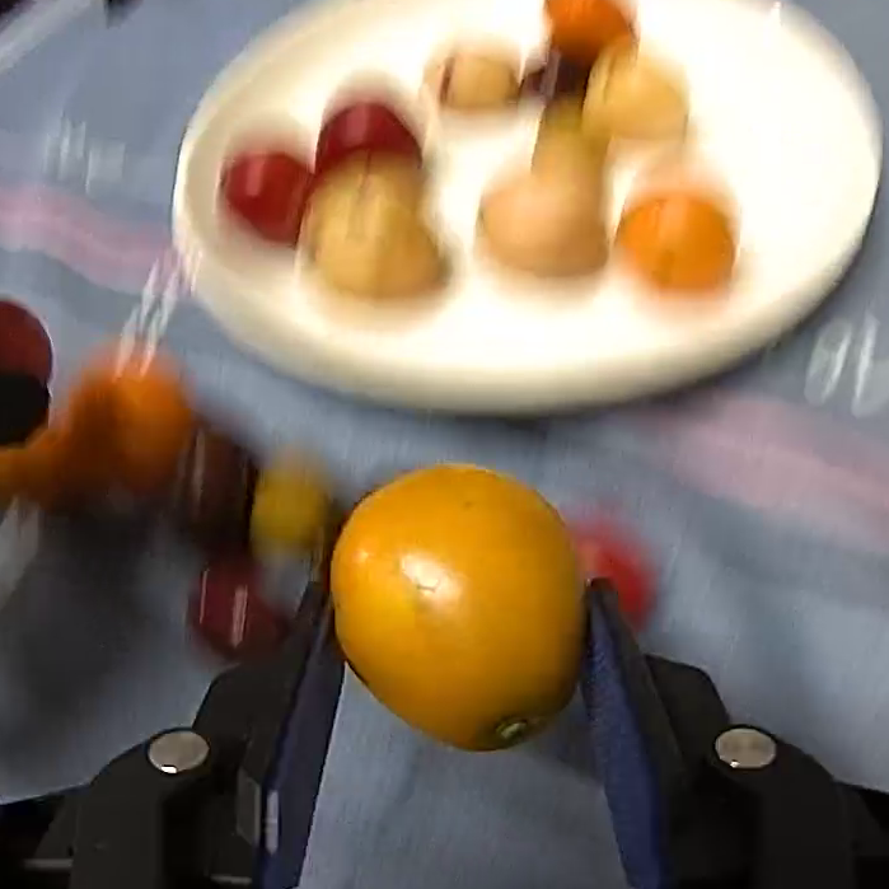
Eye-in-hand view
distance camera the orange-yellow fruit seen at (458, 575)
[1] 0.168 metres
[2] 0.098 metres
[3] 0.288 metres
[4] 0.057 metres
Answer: 2
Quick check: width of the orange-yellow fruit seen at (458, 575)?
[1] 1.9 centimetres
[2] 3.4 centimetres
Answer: 2
